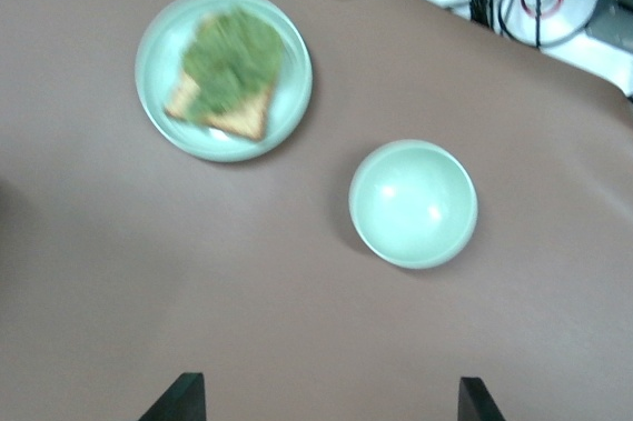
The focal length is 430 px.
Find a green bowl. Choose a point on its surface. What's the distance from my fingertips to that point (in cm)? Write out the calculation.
Where the fingertips would meet: pixel (332, 399), depth ≈ 16.4 cm
Green bowl: pixel (414, 204), depth ≈ 51.0 cm
Ahead = object depth - fingertip depth = 51.0 - 16.4 = 34.6 cm
Right of the fingertips ≈ 7.5 cm
Down from the fingertips ≈ -10.0 cm
Straight-line distance = sqrt(ahead^2 + right^2 + down^2) = sqrt(34.6^2 + 7.5^2 + (-10.0)^2) = 36.8 cm
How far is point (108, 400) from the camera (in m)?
0.49
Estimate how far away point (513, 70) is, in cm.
53.0
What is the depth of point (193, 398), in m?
0.14
